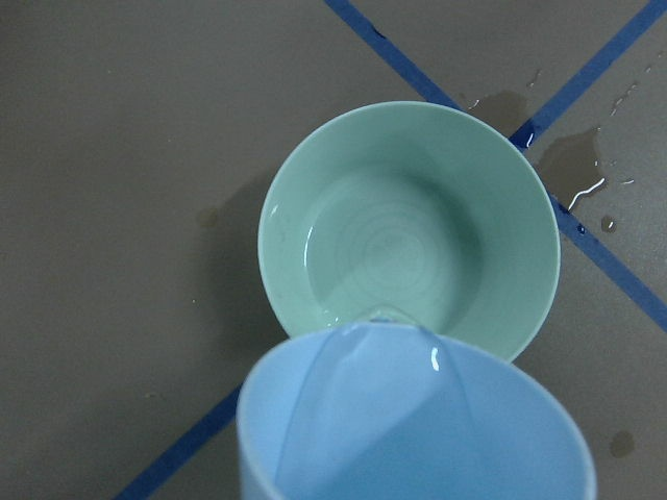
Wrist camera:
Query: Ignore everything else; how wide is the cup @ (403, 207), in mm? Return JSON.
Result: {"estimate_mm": 118}
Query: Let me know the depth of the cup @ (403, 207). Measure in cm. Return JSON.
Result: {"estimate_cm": 23.4}
